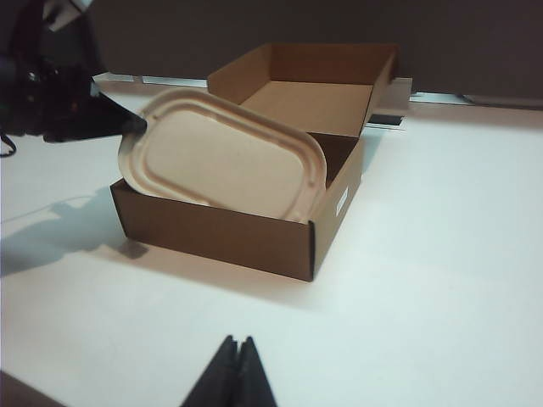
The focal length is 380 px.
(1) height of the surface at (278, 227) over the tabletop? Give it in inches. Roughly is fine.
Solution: 2 inches
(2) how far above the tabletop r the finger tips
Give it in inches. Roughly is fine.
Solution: 6 inches
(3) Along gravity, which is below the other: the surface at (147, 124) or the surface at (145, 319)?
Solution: The surface at (145, 319)
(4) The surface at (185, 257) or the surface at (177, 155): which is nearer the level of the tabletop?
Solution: The surface at (185, 257)
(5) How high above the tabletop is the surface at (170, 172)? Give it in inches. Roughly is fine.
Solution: 3 inches
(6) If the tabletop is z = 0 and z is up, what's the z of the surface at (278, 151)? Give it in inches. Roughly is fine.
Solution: 3 inches
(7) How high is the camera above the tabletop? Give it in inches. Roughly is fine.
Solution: 9 inches
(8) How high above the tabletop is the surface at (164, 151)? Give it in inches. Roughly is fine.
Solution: 3 inches
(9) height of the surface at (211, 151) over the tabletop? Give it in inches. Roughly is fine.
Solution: 3 inches
